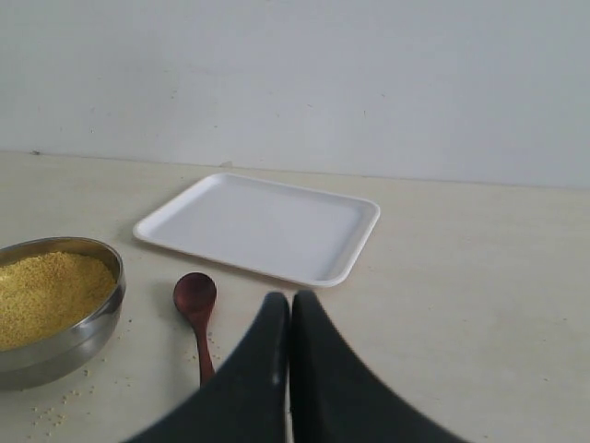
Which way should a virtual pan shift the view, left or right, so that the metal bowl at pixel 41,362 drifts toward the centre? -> Left.
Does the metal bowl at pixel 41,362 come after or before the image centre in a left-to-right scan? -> Before.
